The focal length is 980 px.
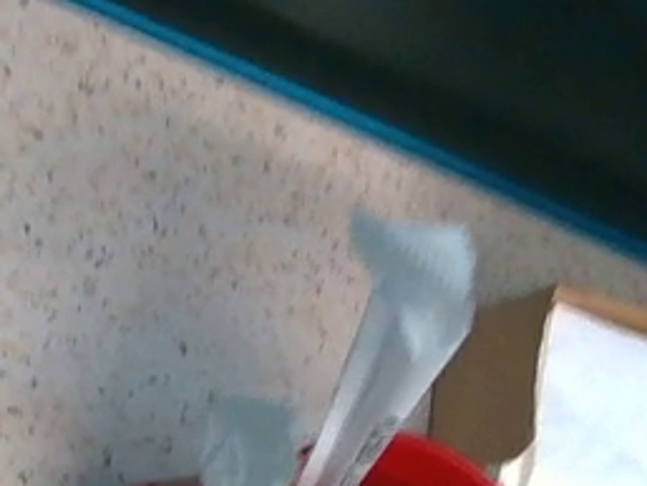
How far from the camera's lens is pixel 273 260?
1.163ft

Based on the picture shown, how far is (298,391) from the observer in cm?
34.4

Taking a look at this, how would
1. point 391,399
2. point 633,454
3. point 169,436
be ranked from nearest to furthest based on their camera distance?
point 391,399 → point 169,436 → point 633,454

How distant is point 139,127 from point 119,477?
0.398 ft

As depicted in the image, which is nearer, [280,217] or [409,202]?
[280,217]

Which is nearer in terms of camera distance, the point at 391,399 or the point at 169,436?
the point at 391,399

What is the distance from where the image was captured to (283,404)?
33.9 centimetres

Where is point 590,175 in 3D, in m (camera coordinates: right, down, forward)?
(0.111, -0.028, 0.443)

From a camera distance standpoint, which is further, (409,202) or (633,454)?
(409,202)

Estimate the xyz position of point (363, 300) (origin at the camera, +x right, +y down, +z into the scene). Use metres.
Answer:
(0.014, 0.022, 0.371)

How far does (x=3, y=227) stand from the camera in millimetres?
301

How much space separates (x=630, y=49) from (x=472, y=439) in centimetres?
14.6

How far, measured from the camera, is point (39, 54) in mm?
327

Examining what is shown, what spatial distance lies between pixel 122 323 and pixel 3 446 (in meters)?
0.06

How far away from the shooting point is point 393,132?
0.41 meters

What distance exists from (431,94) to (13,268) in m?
0.18

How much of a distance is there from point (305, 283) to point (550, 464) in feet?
0.34

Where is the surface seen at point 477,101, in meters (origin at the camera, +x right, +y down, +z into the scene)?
(0.058, -0.055, 0.405)

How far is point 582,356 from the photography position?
0.35 metres

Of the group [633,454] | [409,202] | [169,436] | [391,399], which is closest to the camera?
[391,399]

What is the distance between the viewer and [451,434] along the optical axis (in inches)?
13.79

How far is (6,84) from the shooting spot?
1.040ft

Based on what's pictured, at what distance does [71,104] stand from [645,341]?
0.711 ft
